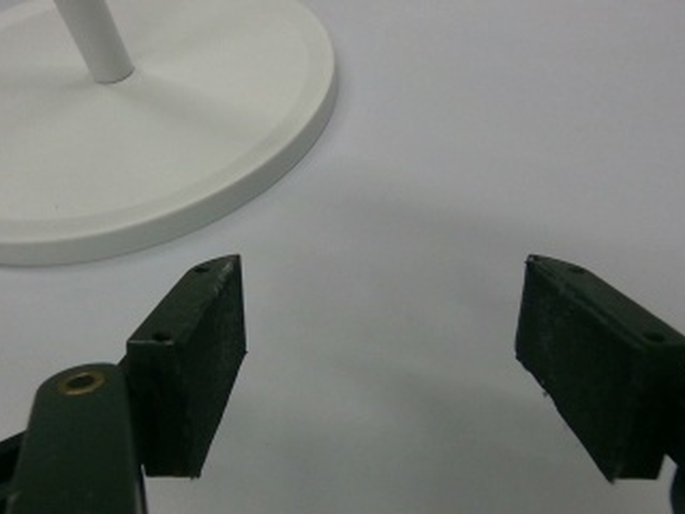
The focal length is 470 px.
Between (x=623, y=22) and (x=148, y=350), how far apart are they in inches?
11.22

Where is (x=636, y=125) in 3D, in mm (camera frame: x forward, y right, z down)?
(192, 122, -55)

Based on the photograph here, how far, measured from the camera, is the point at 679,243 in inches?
6.08

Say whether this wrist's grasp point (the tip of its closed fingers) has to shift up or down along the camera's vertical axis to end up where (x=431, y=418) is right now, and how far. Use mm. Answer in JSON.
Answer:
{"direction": "down", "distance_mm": 36}

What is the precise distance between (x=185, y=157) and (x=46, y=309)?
71mm

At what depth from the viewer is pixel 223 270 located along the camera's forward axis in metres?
0.089

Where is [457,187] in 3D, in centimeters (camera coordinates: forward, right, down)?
(17.3, 4.3, -2.6)

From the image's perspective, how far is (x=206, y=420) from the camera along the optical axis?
7.5cm

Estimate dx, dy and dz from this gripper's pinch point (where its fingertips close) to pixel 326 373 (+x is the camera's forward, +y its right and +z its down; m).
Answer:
(0.018, -0.013, 0.026)

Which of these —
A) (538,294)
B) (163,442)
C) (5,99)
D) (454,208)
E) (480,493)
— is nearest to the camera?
(163,442)

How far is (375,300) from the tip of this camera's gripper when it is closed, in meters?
0.033

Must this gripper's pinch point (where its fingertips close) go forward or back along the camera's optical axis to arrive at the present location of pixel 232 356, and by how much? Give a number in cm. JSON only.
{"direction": "back", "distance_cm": 2.4}

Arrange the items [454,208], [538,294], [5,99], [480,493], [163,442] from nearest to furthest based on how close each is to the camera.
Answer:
1. [163,442]
2. [538,294]
3. [480,493]
4. [454,208]
5. [5,99]

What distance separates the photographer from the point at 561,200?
0.167 m

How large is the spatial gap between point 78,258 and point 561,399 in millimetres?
150

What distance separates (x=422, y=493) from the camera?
0.111 meters

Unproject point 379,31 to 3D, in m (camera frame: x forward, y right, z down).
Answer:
(0.245, 0.020, -0.119)

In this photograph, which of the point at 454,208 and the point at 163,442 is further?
the point at 454,208

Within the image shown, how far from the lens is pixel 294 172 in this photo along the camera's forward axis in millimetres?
181

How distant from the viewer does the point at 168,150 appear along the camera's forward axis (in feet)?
0.585

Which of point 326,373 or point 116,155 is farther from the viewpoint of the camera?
point 116,155

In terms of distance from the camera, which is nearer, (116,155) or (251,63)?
(116,155)

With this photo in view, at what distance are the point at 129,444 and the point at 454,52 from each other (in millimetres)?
230

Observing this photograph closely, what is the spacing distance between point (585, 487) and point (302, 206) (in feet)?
0.391

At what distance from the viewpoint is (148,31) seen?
0.237 meters

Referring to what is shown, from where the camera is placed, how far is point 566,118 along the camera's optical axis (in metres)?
0.195

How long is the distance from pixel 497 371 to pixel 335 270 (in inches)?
2.28
